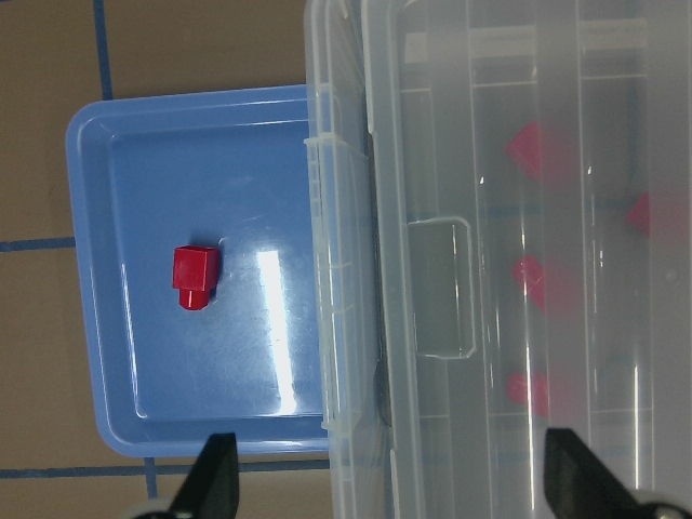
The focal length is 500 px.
Work out how far the surface at [75, 314] is from the camera's viewpoint. Answer in centimetres. Tell me briefly.
Somewhere near 50.0 cm.

Determine whether the surface at [164, 92] is located at a distance greater than 20 cm from the camera. Write 1 for yes and 0 for no.
1

How much further from the lens than the surface at [327, 209] is the surface at [35, 442] (centimetres)? Tell me briefly.
Estimated 21.7 cm.

Q: distance between the surface at [327, 209] and the surface at [142, 169] (centimetres)? Tell me briefly.
My estimate is 26.4 cm.

